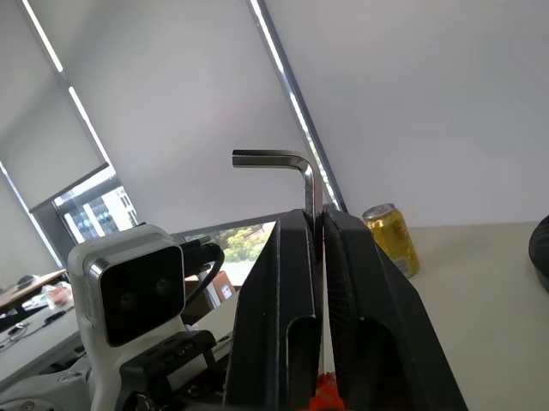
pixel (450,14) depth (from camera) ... 54.9 cm
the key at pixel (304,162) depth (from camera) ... 10.2 cm
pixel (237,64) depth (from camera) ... 90.3 cm
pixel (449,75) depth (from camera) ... 59.0 cm
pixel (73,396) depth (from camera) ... 18.8 cm
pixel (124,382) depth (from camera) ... 15.3 cm
